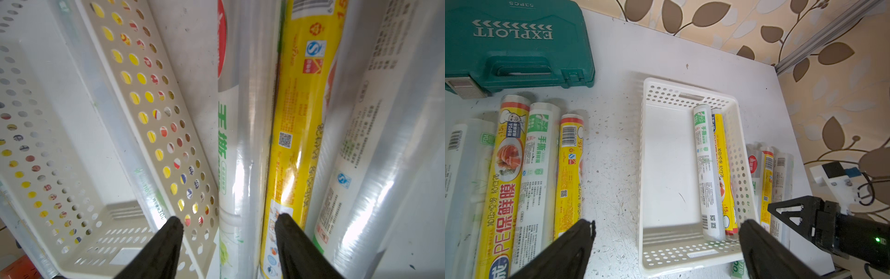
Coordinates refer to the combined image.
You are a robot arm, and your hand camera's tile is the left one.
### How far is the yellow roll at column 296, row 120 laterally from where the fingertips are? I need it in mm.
right by 54 mm

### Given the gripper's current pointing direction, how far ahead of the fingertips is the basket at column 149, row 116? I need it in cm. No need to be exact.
6 cm

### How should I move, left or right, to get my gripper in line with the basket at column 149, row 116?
left

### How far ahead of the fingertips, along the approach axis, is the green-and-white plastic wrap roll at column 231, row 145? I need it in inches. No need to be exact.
2 in

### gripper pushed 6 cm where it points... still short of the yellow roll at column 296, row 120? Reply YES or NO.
NO

